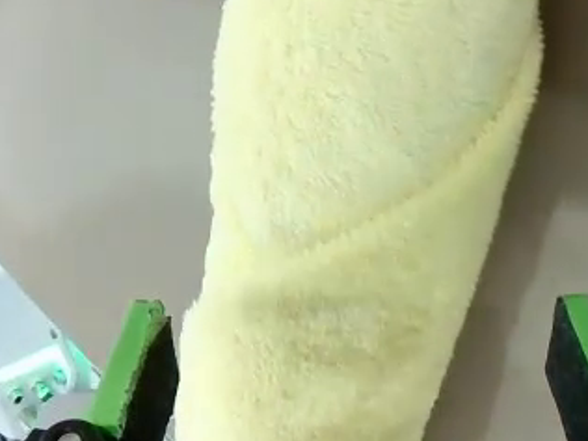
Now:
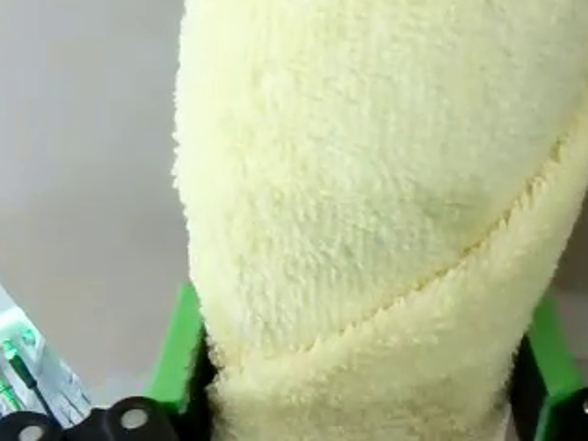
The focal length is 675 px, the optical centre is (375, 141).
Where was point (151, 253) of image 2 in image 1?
[159, 242]
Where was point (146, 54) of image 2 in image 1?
[149, 77]
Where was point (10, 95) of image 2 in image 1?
[39, 130]
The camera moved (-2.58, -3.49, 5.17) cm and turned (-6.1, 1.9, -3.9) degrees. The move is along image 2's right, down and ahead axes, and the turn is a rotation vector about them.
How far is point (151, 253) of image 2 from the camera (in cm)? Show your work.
In image 1: (159, 242)
Lens distortion: too large to triangulate
Depth ≈ 24.3 cm
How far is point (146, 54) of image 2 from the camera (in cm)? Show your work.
In image 1: (149, 77)
Lens distortion: too large to triangulate
Depth ≈ 22.7 cm
